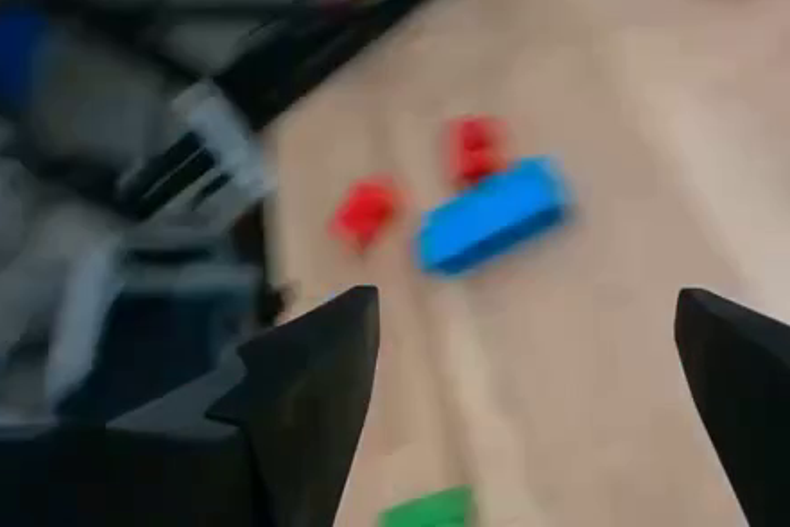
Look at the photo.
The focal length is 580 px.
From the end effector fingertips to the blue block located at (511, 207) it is 0.35 meters.
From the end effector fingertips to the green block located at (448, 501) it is 0.38 meters.
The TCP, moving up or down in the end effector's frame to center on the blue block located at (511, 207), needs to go 0.11 meters down.
